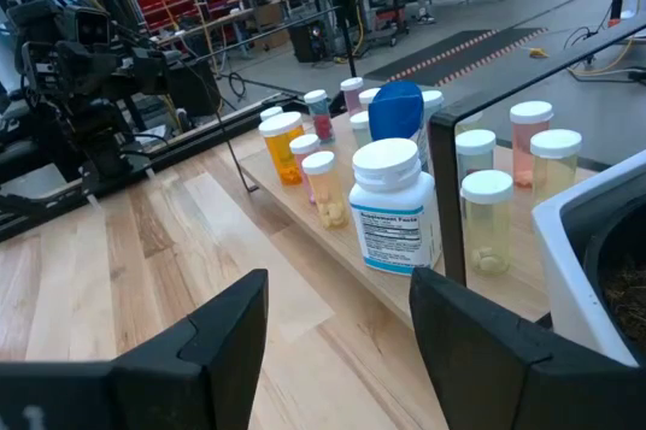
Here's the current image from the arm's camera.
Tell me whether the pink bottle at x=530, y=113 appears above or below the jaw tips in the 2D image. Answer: above
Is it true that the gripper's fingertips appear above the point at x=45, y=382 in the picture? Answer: yes
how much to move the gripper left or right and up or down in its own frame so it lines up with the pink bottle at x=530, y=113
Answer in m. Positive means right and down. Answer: +0.150, -0.029
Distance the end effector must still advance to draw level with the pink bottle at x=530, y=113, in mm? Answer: 187
